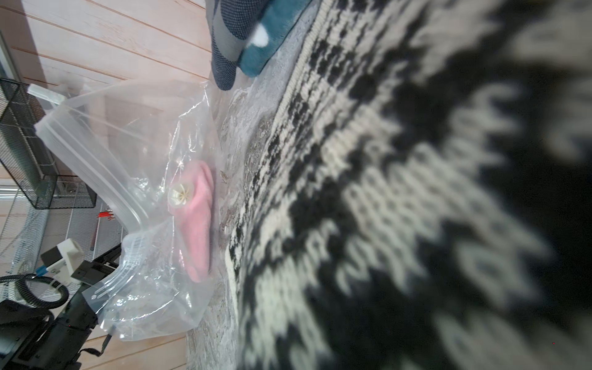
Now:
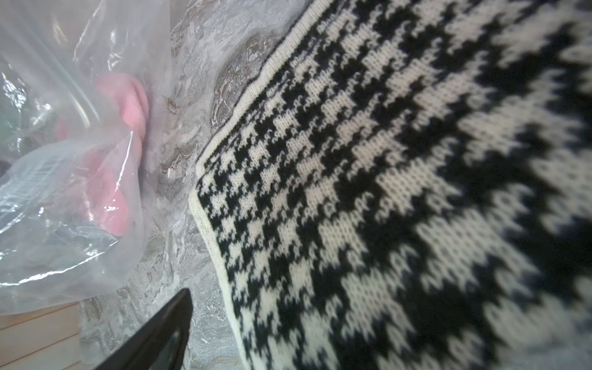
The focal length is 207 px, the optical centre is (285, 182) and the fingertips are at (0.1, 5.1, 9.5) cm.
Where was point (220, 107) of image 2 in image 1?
[248, 175]
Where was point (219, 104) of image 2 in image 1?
[247, 173]
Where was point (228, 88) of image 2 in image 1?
[251, 160]
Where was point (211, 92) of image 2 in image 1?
[242, 164]
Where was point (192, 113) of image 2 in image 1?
[234, 182]
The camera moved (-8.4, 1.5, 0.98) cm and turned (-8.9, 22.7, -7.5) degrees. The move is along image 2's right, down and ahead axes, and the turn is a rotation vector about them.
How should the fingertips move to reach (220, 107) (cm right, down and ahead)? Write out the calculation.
Same point in image 1: (248, 175)
Lens distortion: small
Corrected for the turn = (248, 175) rotated by (8.9, -22.7, 7.5) degrees = (153, 126)
Disparity in x = 153 - 220 = -67 px
Pixels from centre = 153 - 285 = -132 px
Depth = (focal length * move right - pixels from centre * move ahead) / disparity = (207 * (-8.4) - (-132) * 0.98) / (-67) = (-1738.8 - (-129.36)) / (-67) = -1609.44 / (-67) = 24.0 cm
Right of the camera ≈ -7.5 cm
Down from the camera ≈ -8.2 cm
From the fingertips = (right, down, depth) - fingertips = (-7.5, -8.2, 24.0) - (0.1, 5.1, 9.5) = (-7.6, -13.3, 14.5) cm
If I closed now, would that point be between the fingertips? no
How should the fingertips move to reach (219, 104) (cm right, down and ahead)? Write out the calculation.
Same point in image 1: (247, 173)
Lens distortion: small
Corrected for the turn = (247, 173) rotated by (8.9, -22.7, 7.5) degrees = (152, 123)
Disparity in x = 152 - 219 = -67 px
Pixels from centre = 152 - 285 = -133 px
Depth = (focal length * move right - pixels from centre * move ahead) / disparity = (207 * (-8.4) - (-133) * 0.98) / (-67) = (-1738.8 - (-130.34)) / (-67) = -1608.46 / (-67) = 24.0 cm
Right of the camera ≈ -7.7 cm
Down from the camera ≈ -8.5 cm
From the fingertips = (right, down, depth) - fingertips = (-7.7, -8.5, 24.0) - (0.1, 5.1, 9.5) = (-7.8, -13.6, 14.5) cm
If I closed now, would that point be between the fingertips? no
